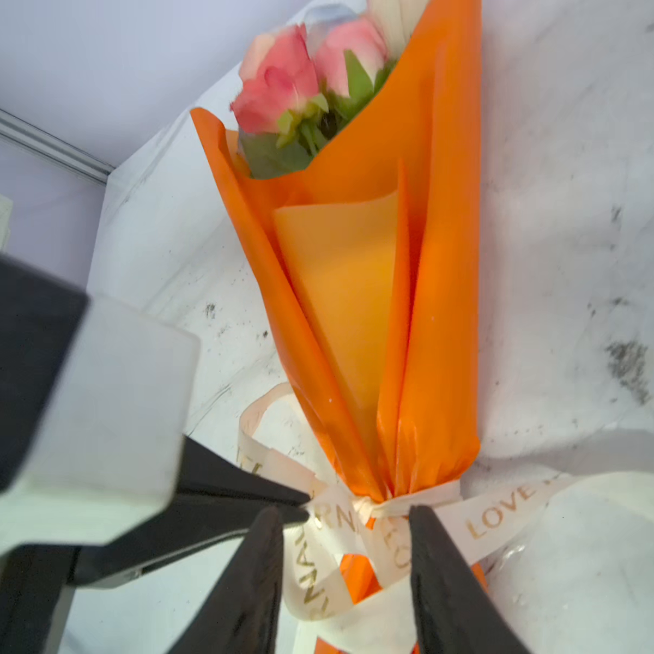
Operator: What left/right and up/down correction puts the cream lettered ribbon seen at <371, 625> dead ahead of the jaws? Answer in a sentence.
Robot: Lining the jaws up with the cream lettered ribbon seen at <371, 625> requires a translation of 1.2 cm right and 6.7 cm down.
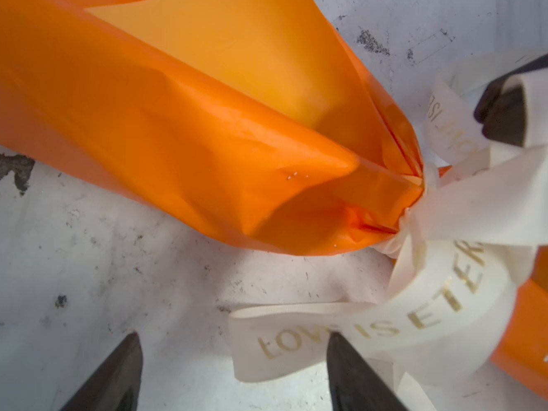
Operator: What left/right and up/down correction puts the cream lettered ribbon seen at <515, 198> dead ahead of the jaws? Answer in a sentence.
Robot: Lining the jaws up with the cream lettered ribbon seen at <515, 198> requires a translation of 7.4 cm right and 5.3 cm up.
